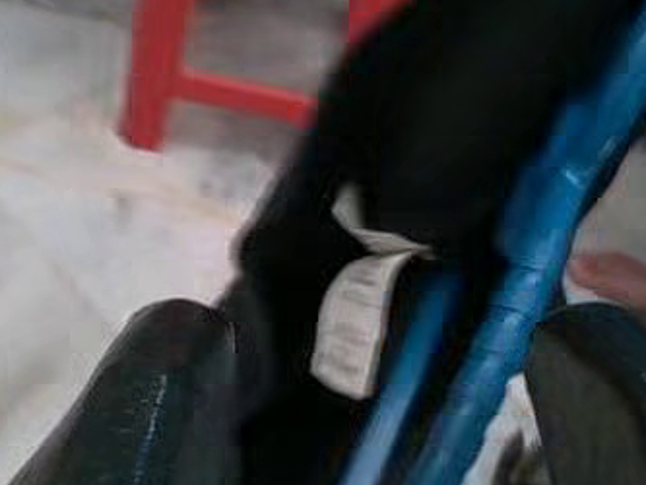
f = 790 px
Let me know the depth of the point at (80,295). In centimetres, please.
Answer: About 91.3 cm.
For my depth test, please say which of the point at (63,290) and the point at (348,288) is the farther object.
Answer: The point at (63,290).
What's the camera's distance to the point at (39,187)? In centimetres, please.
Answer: About 98.2 cm.
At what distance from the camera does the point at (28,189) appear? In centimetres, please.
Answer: About 97.7 cm.
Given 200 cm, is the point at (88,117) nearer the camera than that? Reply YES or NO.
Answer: YES.
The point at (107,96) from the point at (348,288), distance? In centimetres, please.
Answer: About 92.9 cm.
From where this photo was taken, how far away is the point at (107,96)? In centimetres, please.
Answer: About 107.6 cm.
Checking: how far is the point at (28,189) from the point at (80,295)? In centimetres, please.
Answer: About 16.5 cm.
